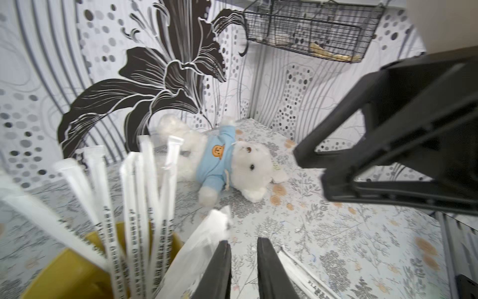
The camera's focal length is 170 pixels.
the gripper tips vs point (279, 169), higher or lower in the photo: lower
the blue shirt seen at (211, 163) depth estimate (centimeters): 39.5
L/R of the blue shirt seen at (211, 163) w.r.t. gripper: left
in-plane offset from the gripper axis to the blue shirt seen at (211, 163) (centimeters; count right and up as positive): [-7.1, -11.7]
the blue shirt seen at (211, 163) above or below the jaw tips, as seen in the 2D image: above
